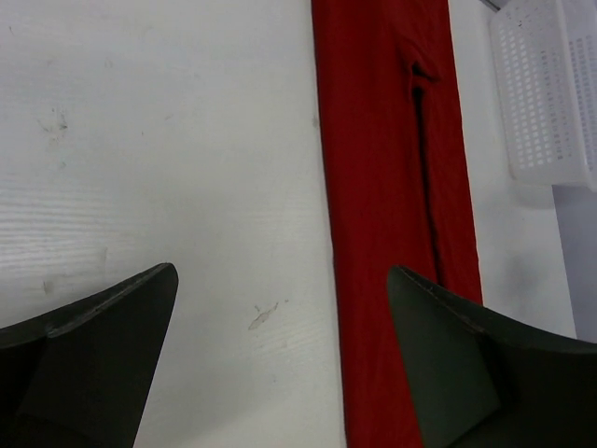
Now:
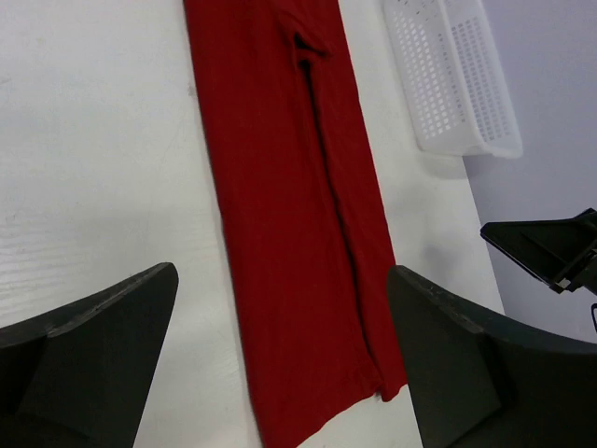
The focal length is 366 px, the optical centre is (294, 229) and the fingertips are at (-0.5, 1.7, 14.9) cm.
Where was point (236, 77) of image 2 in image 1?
[356, 107]
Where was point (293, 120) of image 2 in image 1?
[403, 151]
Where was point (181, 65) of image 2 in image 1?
[308, 97]
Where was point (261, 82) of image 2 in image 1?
[378, 112]
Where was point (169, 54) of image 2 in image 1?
[298, 85]
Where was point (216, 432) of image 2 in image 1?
out of view
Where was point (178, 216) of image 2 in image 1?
[297, 248]
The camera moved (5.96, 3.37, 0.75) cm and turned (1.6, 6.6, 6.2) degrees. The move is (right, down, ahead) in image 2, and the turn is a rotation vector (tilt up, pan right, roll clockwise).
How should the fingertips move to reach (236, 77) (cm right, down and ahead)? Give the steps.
Match in image 1: (356, 107)
Lens distortion: small
Corrected for the turn = (356, 107) rotated by (-1.6, -6.6, -6.2) degrees = (300, 116)
Parallax in x = 300 − 236 = 64 px
Pixels from centre = 300 − 294 = 6 px
Depth = (focal length × move right − pixels from centre × move ahead) ÷ parallax = (366 × 5.96 − 6 × 0.75) ÷ 64 = (2181.36 − 4.5) ÷ 64 = 2176.86 ÷ 64 = 34.0 cm
Right of the camera = (x − centre x) × depth ÷ focal length = (236 − 294) × 34.0 ÷ 366 = -5.4 cm
Down from the camera = (y − centre y) × depth ÷ focal length = (77 − 229) × 34.0 ÷ 366 = -14.1 cm
Offset = (right, down, depth) − fingertips = (-5.4, -14.1, 34.0) − (-0.5, 1.7, 14.9) = (-4.9, -15.8, 19.1) cm
Between the fingers? no
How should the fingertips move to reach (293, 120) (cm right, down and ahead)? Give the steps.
Match in image 1: (403, 151)
Lens distortion: small
Corrected for the turn = (403, 151) rotated by (-1.6, -6.6, -6.2) degrees = (350, 155)
Parallax in x = 350 − 293 = 57 px
Pixels from centre = 350 − 294 = 56 px
Depth = (focal length × move right − pixels from centre × move ahead) ÷ parallax = (366 × 5.96 − 56 × 0.75) ÷ 57 = (2181.36 − 42) ÷ 57 = 2139.36 ÷ 57 = 37.5 cm
Right of the camera = (x − centre x) × depth ÷ focal length = (293 − 294) × 37.5 ÷ 366 = -0.1 cm
Down from the camera = (y − centre y) × depth ÷ focal length = (120 − 229) × 37.5 ÷ 366 = -11.2 cm
Offset = (right, down, depth) − fingertips = (-0.1, -11.2, 37.5) − (-0.5, 1.7, 14.9) = (0.4, -12.9, 22.6) cm
Between the fingers? no
